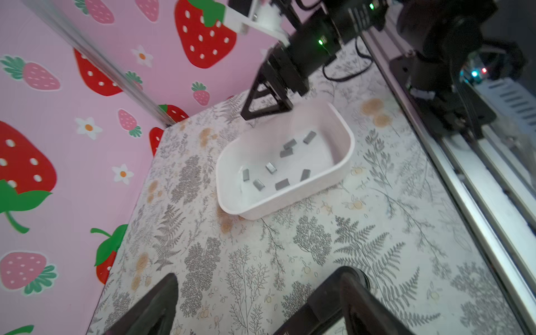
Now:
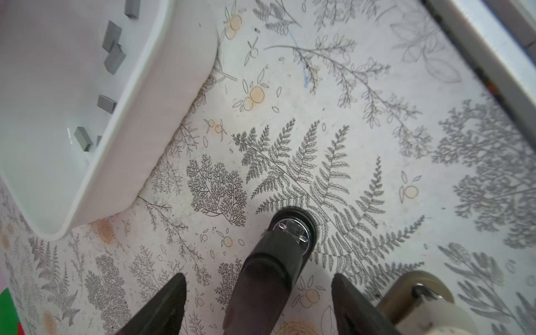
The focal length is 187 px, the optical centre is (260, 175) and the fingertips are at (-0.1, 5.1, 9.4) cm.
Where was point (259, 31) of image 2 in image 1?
[369, 179]
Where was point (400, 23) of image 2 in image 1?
[444, 211]
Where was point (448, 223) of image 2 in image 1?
[454, 325]
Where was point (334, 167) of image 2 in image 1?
[391, 260]
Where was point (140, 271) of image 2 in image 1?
[236, 260]
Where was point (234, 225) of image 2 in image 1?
[315, 262]
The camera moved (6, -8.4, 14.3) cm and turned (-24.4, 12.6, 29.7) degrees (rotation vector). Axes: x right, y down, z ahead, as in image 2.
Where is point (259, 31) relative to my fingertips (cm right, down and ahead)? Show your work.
Same point in image 1: (369, 179)
Lens distortion: small
With the camera's turn undone = (369, 179) rotated by (24.4, -12.6, -29.7) degrees = (298, 53)
Disparity in x = 298 - 259 = 39 px
Pixels from centre = 298 - 260 = 38 px
Depth = (focal length * move right - pixels from centre * move ahead) / disparity = (187 * 6 - 38 * 14.3) / 39 = (1122 - 543.4) / 39 = 578.6 / 39 = 14.8 cm
Right of the camera ≈ -0.1 cm
Down from the camera ≈ -10.6 cm
From the fingertips = (right, down, depth) - fingertips = (-0.1, -10.6, 14.8) - (-0.1, 5.1, 9.4) = (0.0, -15.7, 5.4) cm
Would closing now pinch that exact spot? no
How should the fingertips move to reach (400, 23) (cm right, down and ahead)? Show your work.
Same point in image 1: (444, 211)
Lens distortion: small
With the camera's turn undone = (444, 211) rotated by (24.4, -12.6, -29.7) degrees = (366, 53)
Disparity in x = 366 - 400 = -34 px
Pixels from centre = 366 - 260 = 106 px
Depth = (focal length * move right - pixels from centre * move ahead) / disparity = (187 * 6 - 106 * 14.3) / (-34) = (1122 - 1515.8) / (-34) = -393.8 / (-34) = 11.6 cm
Right of the camera ≈ 8.7 cm
Down from the camera ≈ -8.8 cm
From the fingertips = (right, down, depth) - fingertips = (8.7, -8.8, 11.6) - (-0.1, 5.1, 9.4) = (8.8, -13.9, 2.2) cm
Would closing now pinch that exact spot? no
